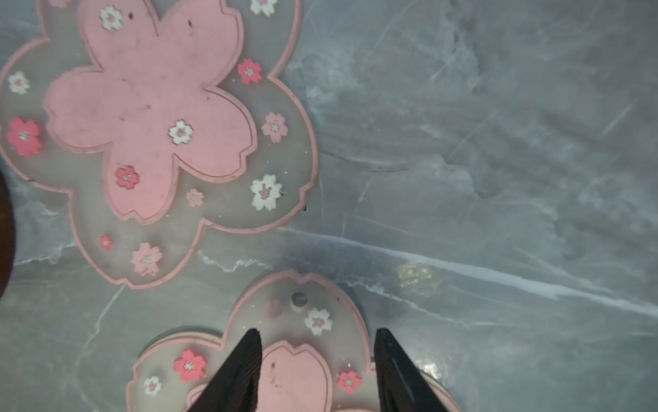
[request] Estimate depth: point <167, 32>. Measure in inches. Use a full sentence.
[reply] In this image, the depth of point <167, 32> is roughly 4in.
[request] Point <494, 215> to point <361, 70>, how far? Measure in inches. Use a full sentence.
[reply] Point <361, 70> lies at a distance from point <494, 215> of about 3in.
[request] How much distance separates the camera from point <365, 298>? Measure in inches. Use a full sentence.
[reply] Looking through the camera, point <365, 298> is about 4in away.
[request] In this image, is point <361, 70> over 2in away from the camera? Reply YES or NO.
[reply] YES
[request] What's the depth to point <40, 383>? Measure in inches. Use a full sentence.
[reply] Looking through the camera, point <40, 383> is about 5in away.
[request] Range to point <272, 13>? Measure in inches. Use a full sentence.
[reply] Point <272, 13> appears at a camera distance of 4in.
